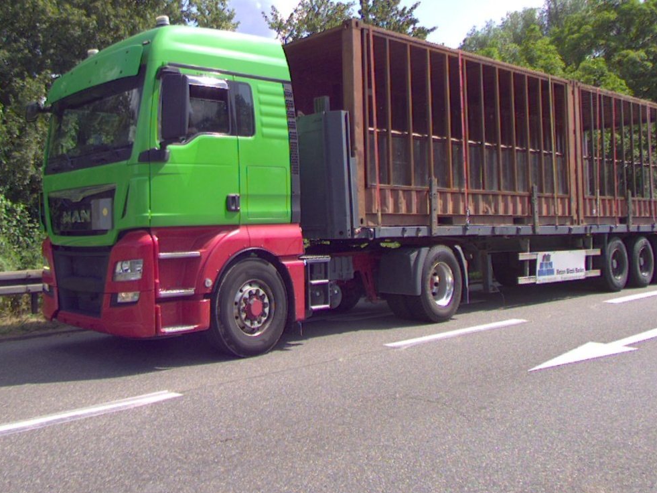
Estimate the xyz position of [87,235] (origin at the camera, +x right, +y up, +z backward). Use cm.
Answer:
(-262, 11, -695)

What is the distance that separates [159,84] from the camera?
6.34 m

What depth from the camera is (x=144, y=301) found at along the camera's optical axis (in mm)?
6205

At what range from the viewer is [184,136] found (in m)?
6.24

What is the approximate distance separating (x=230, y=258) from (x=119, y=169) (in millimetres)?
1469

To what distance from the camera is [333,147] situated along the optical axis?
835cm

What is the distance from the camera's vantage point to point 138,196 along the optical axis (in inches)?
246

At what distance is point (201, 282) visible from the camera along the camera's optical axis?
265 inches

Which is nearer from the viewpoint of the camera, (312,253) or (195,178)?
(195,178)

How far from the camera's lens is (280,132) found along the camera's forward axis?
24.6 ft

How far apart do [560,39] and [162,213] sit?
40.3 m

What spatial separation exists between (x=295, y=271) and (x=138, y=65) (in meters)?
2.79

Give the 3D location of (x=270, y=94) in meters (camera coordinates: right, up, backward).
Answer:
(-0.66, 1.65, -7.42)

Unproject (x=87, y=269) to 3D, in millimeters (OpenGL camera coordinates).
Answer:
(-2760, -271, -7334)

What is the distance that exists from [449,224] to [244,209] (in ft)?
13.3

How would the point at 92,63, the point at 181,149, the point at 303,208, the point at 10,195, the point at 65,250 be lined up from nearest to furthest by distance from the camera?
the point at 181,149 < the point at 92,63 < the point at 65,250 < the point at 303,208 < the point at 10,195

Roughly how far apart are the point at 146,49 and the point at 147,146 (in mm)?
956

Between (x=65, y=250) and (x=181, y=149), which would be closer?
(x=181, y=149)

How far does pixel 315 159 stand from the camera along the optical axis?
8.56 meters

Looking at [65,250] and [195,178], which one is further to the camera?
[65,250]

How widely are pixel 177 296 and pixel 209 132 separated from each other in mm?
1667

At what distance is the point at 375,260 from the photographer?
1005 centimetres

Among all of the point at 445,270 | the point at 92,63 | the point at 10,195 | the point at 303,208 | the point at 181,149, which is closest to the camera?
the point at 181,149
